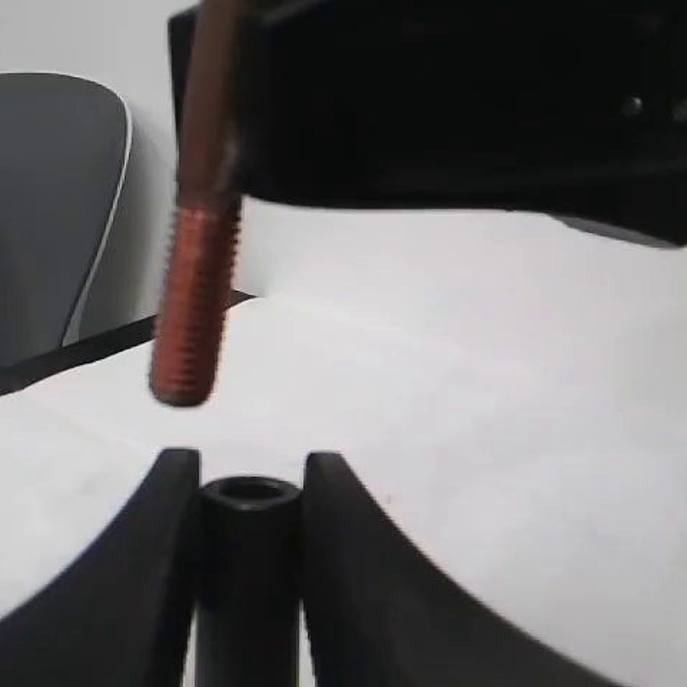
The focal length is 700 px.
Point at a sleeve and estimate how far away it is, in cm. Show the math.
Location: (249, 560)
Opposite edges: (199, 580), (298, 582)
Size in pixels = sqrt((298 - 199)^2 + (582 - 580)^2) = 99 px
Physical size ≈ 1.5 cm
Depth = focal length * physical size / size in pixels = 700 * 1.5 / 99 = 10.6 cm
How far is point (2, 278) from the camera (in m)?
1.068
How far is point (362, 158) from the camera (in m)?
0.081
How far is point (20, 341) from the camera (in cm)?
104.2
